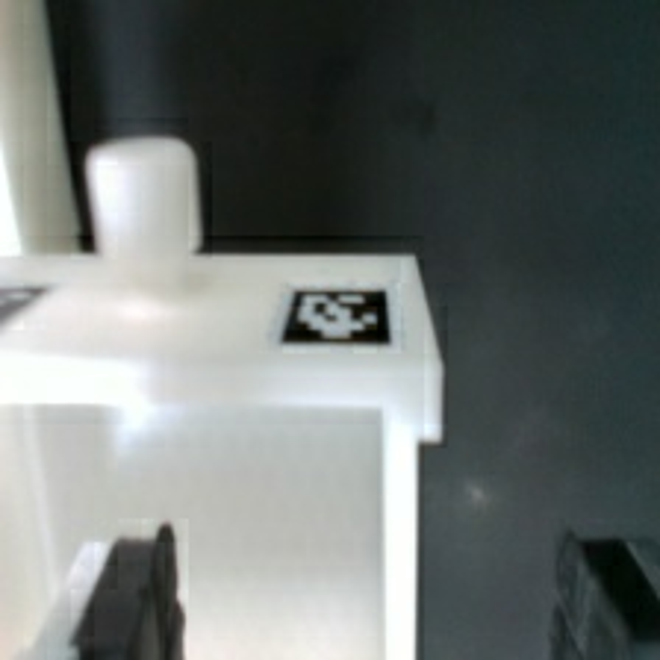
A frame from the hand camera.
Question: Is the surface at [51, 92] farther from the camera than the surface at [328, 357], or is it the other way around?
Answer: the surface at [51, 92]

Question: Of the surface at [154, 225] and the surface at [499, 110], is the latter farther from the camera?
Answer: yes

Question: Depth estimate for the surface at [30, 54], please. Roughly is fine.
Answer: 149 mm

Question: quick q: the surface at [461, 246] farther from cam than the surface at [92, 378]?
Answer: yes

